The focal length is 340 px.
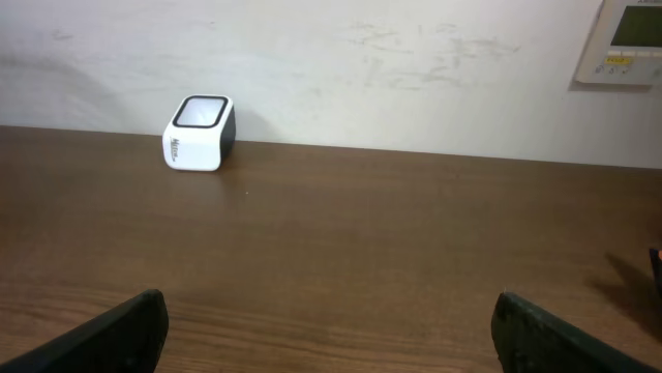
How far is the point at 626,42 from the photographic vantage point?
19.66 inches

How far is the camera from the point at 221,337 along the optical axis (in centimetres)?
27.5

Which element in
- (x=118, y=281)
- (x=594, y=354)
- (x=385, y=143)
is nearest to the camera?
(x=594, y=354)

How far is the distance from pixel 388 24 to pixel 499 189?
308mm

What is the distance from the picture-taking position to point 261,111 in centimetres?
61.8

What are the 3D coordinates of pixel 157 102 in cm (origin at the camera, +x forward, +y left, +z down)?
(63.1, 32.2, -15.7)

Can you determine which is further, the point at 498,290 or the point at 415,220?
the point at 415,220

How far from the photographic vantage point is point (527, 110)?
56.8 centimetres

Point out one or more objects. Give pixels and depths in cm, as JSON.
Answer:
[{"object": "wall", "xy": [414, 83], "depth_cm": 56.7}, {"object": "white panel", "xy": [630, 42], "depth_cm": 49.9}]

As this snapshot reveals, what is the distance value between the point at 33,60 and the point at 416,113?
0.711m

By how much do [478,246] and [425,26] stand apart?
34.8cm

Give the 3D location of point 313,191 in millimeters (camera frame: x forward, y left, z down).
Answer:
(487, 20, 8)

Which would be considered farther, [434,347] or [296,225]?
[296,225]

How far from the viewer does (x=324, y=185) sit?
1.639 feet

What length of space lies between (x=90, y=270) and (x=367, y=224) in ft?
0.995

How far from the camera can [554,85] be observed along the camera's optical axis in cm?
54.5

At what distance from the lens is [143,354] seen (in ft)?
0.275

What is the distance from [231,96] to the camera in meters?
0.611
